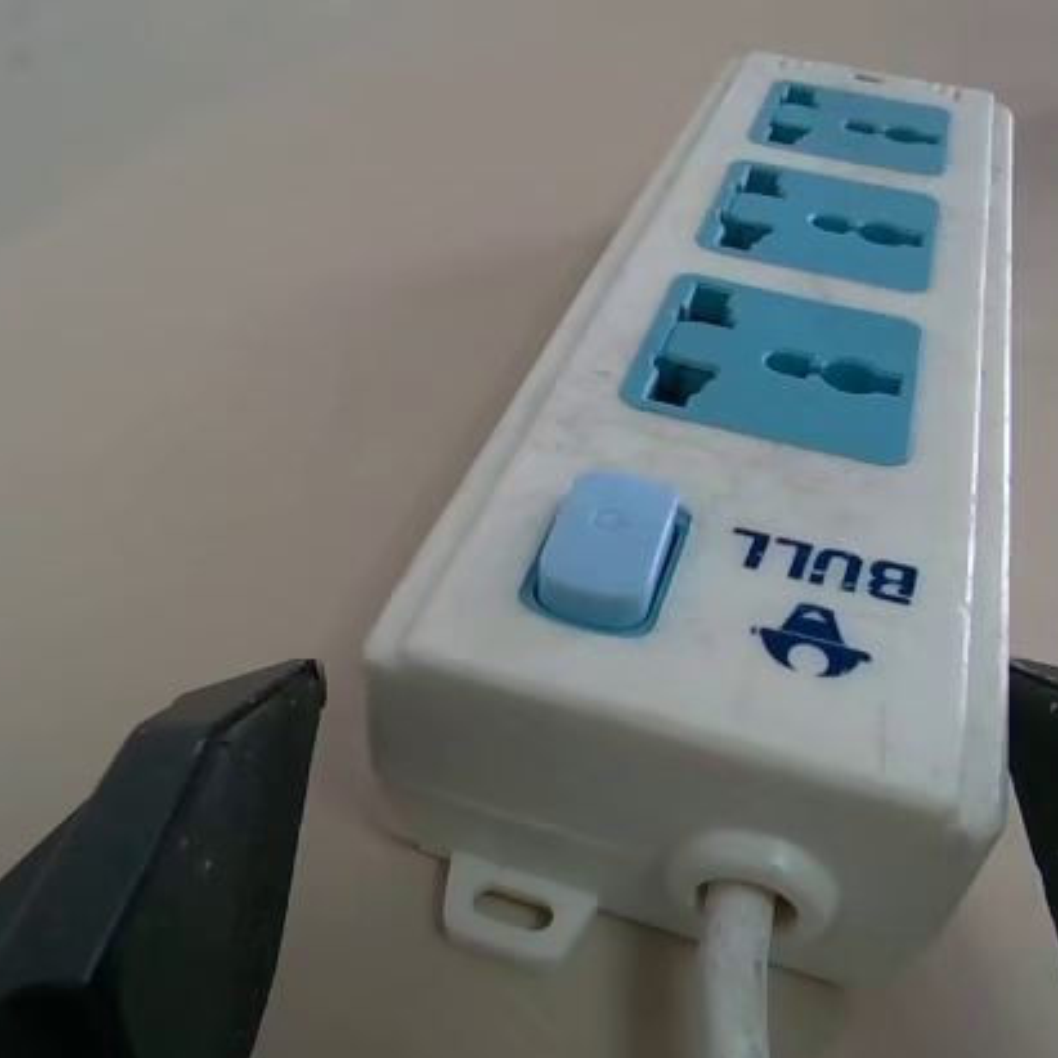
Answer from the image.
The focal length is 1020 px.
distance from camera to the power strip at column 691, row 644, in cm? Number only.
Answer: 8.9
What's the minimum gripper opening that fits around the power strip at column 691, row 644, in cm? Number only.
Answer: 5.7
